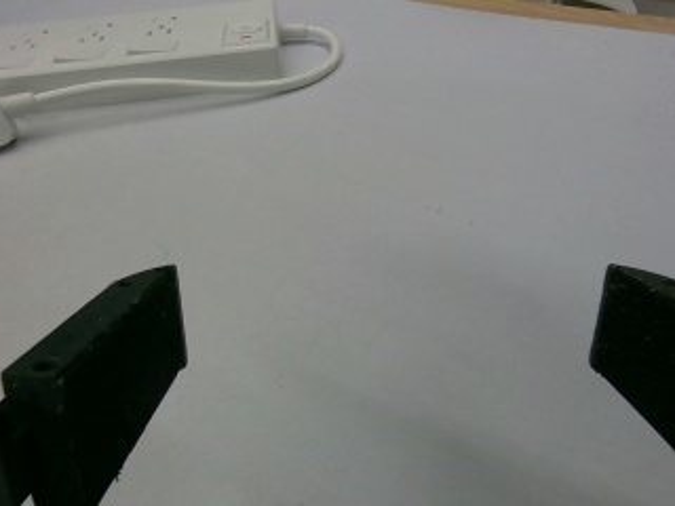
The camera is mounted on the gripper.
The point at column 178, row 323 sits 89 millimeters from the camera.
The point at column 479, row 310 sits 161 millimeters from the camera.
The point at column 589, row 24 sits 355 millimeters from the camera.
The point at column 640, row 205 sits 192 millimeters from the camera.
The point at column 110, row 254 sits 194 millimeters from the camera.
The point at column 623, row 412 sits 133 millimeters from the camera.
